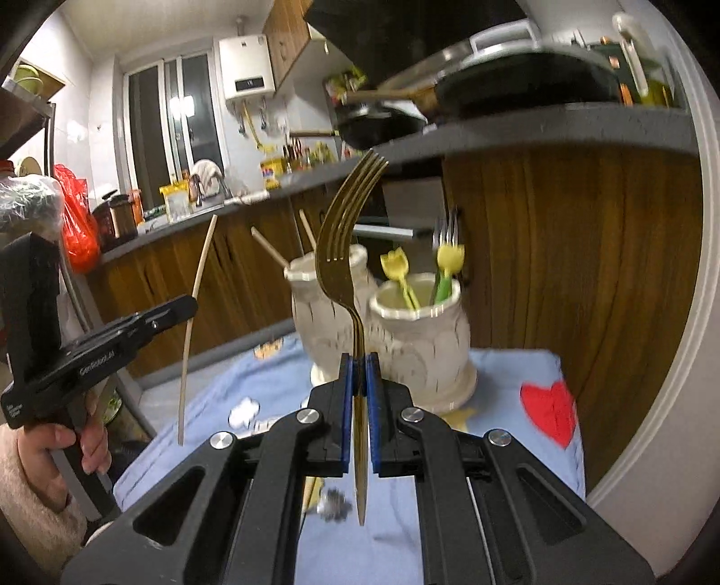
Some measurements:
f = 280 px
[request] Depth estimate for point x=240, y=277, please.
[reply] approx. 1.34 m
[request] For this image, is the camera closer to point x=294, y=408 or not, when compared with point x=171, y=377? True or false?
[reply] true
[request] Am I right that point x=414, y=520 is closer to the camera than point x=261, y=155, or not? True or false?
[reply] true
[request] Q: distance between point x=261, y=155 and point x=294, y=408?
[reply] approx. 1.82 m
